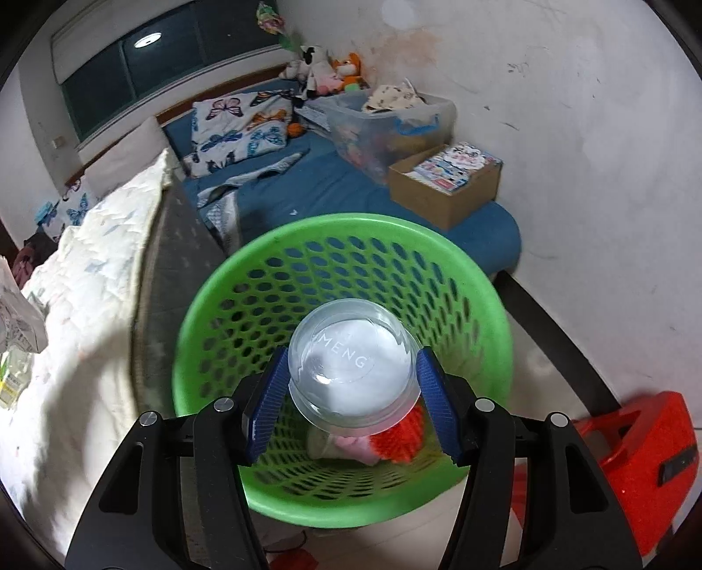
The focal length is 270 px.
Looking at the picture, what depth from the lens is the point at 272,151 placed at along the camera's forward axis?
47.08 inches

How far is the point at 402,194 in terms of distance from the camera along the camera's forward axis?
0.69 metres

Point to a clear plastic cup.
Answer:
[352, 368]

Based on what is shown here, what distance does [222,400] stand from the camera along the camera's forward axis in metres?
0.07

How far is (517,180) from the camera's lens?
610 mm

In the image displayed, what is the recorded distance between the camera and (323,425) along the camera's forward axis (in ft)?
0.37

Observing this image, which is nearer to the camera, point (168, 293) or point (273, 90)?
point (168, 293)

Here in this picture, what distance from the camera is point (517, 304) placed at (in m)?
0.79

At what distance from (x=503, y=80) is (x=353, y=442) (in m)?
0.82

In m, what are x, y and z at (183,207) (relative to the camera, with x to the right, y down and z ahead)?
(-0.324, -0.145, 0.427)

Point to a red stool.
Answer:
[635, 457]

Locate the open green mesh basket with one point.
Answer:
(246, 302)

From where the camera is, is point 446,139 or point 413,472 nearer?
point 413,472

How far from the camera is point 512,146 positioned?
1.861 ft

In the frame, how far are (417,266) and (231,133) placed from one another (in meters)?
1.42

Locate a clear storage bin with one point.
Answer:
[385, 119]

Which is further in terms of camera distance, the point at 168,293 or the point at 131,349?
the point at 168,293

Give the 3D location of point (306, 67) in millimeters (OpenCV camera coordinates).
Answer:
(-261, -1195, 1130)

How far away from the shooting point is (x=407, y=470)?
0.536ft

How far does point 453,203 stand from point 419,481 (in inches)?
23.76

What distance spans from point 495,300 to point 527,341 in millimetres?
785
